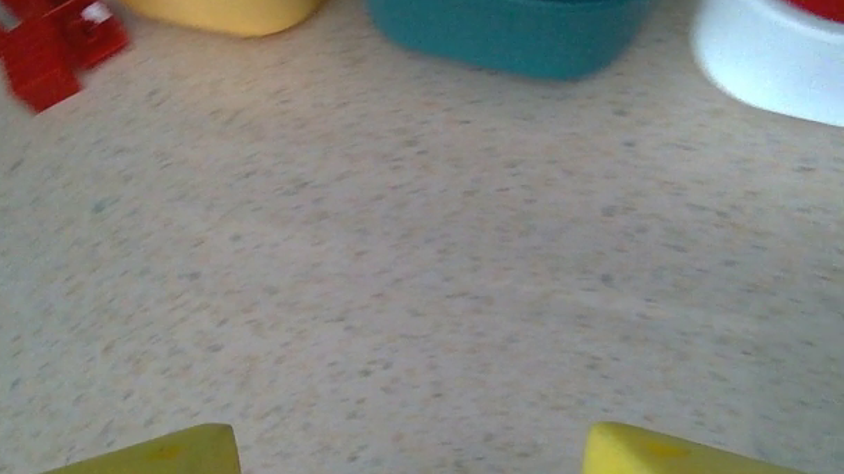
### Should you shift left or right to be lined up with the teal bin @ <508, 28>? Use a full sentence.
To center on the teal bin @ <508, 28>, the arm must translate right.

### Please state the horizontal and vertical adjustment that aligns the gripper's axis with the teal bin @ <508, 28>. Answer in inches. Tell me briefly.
Move 1.7 in to the right and 2.1 in up.

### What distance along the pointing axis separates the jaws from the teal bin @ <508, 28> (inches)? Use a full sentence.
The forward offset of the teal bin @ <508, 28> from the gripper's fingertips along the tool axis is 7.2 in.

